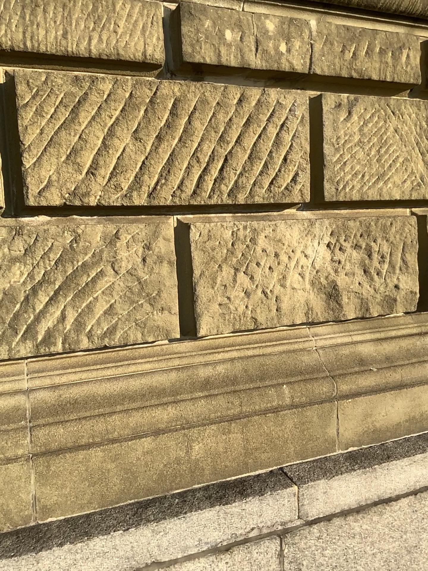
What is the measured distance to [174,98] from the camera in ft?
5.68

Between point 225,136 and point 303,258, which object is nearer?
point 225,136

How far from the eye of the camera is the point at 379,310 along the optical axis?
214cm

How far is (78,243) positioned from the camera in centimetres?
164

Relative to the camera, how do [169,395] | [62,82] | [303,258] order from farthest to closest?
[303,258]
[169,395]
[62,82]

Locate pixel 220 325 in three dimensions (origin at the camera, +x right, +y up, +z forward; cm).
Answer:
(3, -18, 186)

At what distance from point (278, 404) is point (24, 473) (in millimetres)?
935

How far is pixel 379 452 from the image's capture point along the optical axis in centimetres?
191

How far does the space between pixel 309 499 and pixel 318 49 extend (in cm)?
176

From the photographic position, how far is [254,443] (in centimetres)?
182

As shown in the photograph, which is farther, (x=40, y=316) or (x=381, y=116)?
(x=381, y=116)

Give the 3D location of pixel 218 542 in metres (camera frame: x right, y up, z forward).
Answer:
(0.02, -0.91, 1.63)

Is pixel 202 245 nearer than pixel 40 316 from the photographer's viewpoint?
No

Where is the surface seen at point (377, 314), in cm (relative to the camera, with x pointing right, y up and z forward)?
(74, -16, 214)

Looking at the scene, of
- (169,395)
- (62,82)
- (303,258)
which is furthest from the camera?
(303,258)

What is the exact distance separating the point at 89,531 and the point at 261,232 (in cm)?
122

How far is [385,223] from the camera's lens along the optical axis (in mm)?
2104

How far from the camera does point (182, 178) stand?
5.78 ft

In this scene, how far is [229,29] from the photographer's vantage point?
1773mm

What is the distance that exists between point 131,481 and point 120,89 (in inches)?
54.0

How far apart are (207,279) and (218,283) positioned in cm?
5

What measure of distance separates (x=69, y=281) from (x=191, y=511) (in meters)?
0.88

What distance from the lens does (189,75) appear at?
5.81ft
